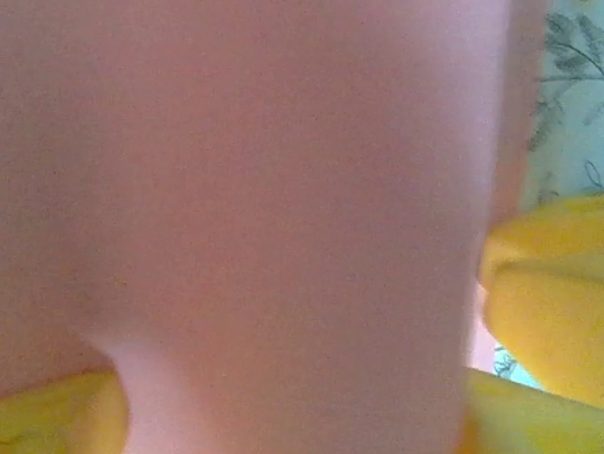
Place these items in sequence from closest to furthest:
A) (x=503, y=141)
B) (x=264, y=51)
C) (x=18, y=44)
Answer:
(x=18, y=44), (x=264, y=51), (x=503, y=141)

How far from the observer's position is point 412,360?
0.443 ft

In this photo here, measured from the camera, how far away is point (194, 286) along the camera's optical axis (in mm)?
96

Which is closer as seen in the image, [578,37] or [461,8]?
[461,8]

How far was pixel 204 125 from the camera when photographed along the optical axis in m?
0.09

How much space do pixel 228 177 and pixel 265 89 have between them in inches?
0.67

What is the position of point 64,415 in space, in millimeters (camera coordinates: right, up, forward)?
(-33, -26, 73)

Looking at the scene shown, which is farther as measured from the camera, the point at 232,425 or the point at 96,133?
the point at 232,425

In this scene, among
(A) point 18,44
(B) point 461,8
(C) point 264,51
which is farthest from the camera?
(B) point 461,8

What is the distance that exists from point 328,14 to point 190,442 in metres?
0.09

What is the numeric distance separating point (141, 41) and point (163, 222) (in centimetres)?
3.0

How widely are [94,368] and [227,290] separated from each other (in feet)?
0.09

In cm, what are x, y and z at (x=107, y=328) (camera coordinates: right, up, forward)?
(-3.3, -1.7, 8.8)

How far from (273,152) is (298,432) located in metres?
0.06

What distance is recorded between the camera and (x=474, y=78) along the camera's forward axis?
0.12m

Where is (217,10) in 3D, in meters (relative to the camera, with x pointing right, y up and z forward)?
(-0.014, 0.036, 0.085)

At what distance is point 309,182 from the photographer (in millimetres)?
105

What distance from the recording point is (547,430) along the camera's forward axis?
0.245 feet

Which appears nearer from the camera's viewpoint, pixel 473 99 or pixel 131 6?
pixel 131 6

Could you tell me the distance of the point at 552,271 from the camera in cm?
10.6

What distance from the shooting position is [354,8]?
100mm

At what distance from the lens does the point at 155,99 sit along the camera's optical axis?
83mm

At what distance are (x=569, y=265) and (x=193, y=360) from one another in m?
0.07
